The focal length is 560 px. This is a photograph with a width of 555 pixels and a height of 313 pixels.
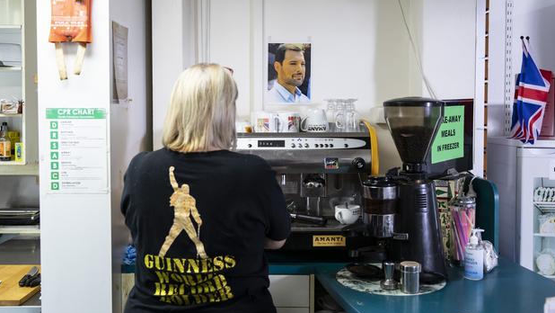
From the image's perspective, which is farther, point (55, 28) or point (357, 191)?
point (357, 191)

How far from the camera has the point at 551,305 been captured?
1.17 meters

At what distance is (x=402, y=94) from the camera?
9.75 feet

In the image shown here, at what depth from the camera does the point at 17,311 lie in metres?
2.15

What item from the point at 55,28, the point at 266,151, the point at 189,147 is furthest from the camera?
the point at 266,151

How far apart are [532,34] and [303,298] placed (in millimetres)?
1997

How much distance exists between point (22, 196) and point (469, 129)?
2859mm

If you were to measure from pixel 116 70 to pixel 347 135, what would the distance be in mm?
1059

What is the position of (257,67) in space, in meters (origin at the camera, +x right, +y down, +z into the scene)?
(-0.11, -0.47, 2.97)

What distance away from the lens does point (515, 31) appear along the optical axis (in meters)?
3.13

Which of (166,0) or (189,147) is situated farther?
(166,0)

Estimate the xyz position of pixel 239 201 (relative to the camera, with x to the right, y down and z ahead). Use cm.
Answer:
(-11, 13, 161)

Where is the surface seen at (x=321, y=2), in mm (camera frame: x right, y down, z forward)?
(231, -818, 2977)

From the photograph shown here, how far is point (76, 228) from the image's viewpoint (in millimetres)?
2147

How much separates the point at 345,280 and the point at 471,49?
1.39 metres

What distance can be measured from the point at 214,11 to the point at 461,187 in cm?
155

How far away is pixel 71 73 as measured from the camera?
6.98ft

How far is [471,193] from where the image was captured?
7.98 ft

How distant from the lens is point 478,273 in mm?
2047

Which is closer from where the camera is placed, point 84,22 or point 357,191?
point 84,22

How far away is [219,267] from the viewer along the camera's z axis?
1620 millimetres

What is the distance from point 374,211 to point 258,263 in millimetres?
521

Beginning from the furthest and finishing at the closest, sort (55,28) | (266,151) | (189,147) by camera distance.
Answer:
(266,151) → (55,28) → (189,147)
